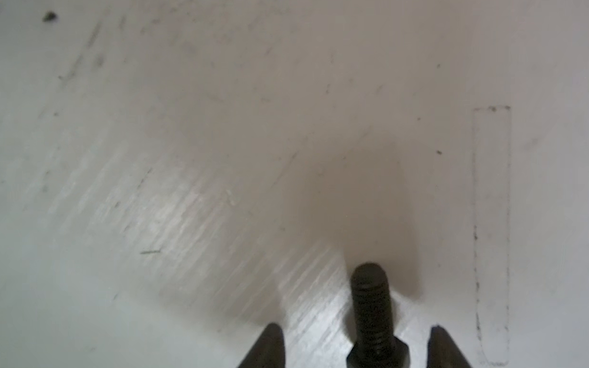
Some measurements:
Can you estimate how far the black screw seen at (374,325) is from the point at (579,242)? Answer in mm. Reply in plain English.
Between the point at (579,242) and the black screw seen at (374,325), the distance is 75 mm.
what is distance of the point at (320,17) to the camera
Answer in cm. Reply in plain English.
The point at (320,17) is at a depth of 8.1 cm.
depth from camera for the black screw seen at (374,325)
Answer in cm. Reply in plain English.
From the lens, the black screw seen at (374,325) is about 9.6 cm away.
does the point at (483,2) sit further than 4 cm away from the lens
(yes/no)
yes
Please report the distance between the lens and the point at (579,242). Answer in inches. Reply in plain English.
From where the picture was taken, the point at (579,242) is about 3.7 in away.
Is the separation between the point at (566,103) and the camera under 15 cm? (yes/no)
yes
